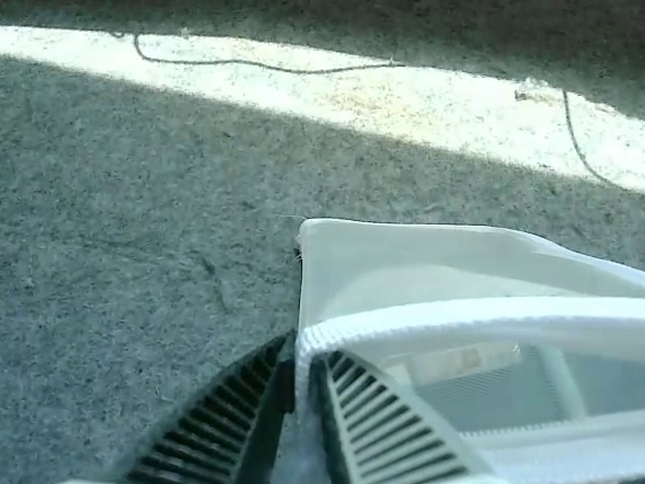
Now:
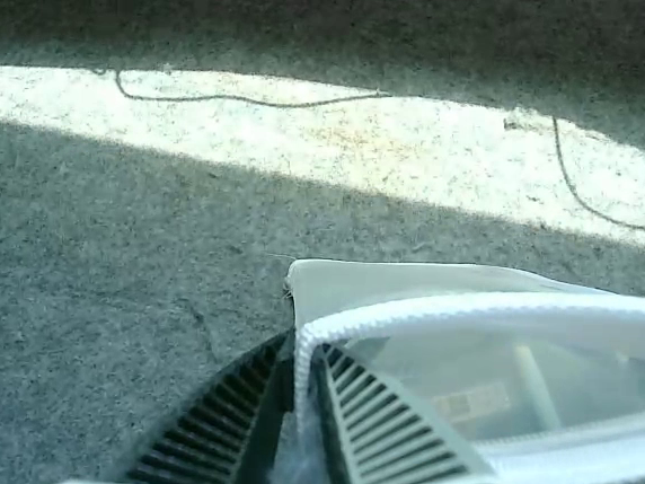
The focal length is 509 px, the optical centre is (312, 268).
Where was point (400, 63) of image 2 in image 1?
[414, 36]
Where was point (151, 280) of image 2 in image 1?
[163, 232]
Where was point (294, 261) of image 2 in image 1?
[306, 220]
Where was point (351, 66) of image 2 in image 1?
[365, 36]
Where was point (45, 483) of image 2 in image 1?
[49, 427]
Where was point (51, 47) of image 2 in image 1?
[71, 11]
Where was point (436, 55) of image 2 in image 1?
[449, 29]
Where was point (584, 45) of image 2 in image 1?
[592, 25]
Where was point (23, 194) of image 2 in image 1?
[38, 147]
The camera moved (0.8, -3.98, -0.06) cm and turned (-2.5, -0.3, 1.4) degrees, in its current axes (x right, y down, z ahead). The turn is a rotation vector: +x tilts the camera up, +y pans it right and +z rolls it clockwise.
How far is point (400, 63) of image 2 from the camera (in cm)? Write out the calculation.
In image 1: (414, 36)
Lens distortion: small
Corrected for the turn = (414, 36) rotated by (2.5, 0.3, -1.4) degrees = (413, 6)
Shift in y = 6 - 63 = -57 px
Pixels from centre = 6 - 268 = -262 px
Depth = (focal length * move down - pixels from centre * move ahead) / shift = (509 * (-3.98) - (-262) * (-0.06)) / (-57) = (-2025.82 - 15.72) / (-57) = -2041.54 / (-57) = 35.8 cm
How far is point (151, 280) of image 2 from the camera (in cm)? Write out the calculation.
In image 1: (163, 232)
Lens distortion: small
Corrected for the turn = (163, 232) rotated by (2.5, 0.3, -1.4) degrees = (164, 213)
Shift in y = 213 - 280 = -67 px
Pixels from centre = 213 - 268 = -55 px
Depth = (focal length * move down - pixels from centre * move ahead) / shift = (509 * (-3.98) - (-55) * (-0.06)) / (-67) = (-2025.82 - 3.3) / (-67) = -2029.12 / (-67) = 30.3 cm
